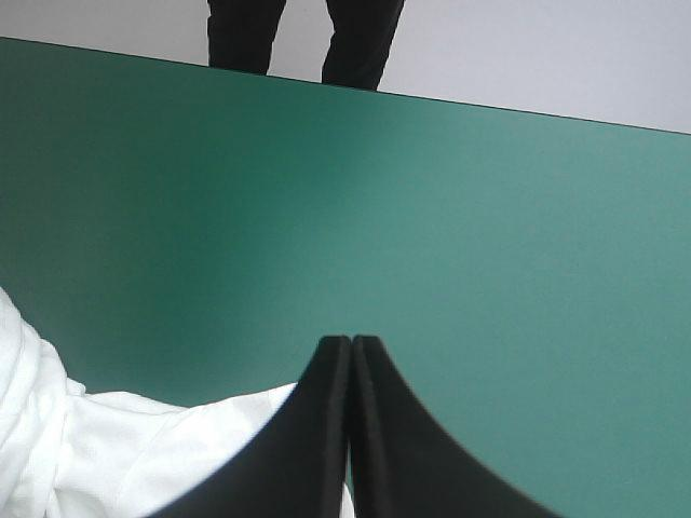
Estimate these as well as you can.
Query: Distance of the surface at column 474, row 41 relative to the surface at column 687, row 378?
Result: Roughly 1.413 m
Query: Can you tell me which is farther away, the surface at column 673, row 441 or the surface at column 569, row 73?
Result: The surface at column 569, row 73
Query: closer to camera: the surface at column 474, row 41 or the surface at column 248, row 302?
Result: The surface at column 248, row 302
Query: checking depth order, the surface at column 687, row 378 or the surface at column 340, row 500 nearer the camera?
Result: The surface at column 340, row 500
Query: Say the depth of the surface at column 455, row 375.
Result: Roughly 0.432 m
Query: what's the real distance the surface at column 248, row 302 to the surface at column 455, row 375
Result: Roughly 0.182 m
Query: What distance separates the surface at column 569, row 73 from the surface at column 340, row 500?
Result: Roughly 1.736 m
